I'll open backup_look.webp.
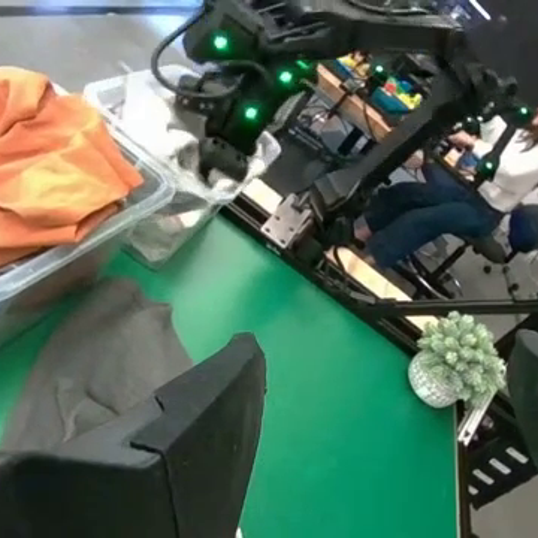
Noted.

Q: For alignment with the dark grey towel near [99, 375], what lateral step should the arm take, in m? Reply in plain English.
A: About 0.244 m to the left, I think.
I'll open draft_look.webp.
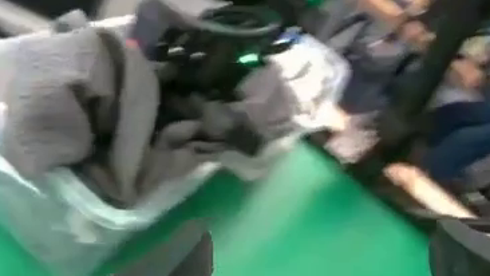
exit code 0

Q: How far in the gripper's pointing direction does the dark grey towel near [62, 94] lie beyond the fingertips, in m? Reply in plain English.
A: Looks like 0.228 m.
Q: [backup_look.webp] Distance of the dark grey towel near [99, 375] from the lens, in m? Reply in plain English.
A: Maybe 0.463 m.
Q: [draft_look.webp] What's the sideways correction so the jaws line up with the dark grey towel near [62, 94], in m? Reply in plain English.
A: My estimate is 0.176 m to the left.
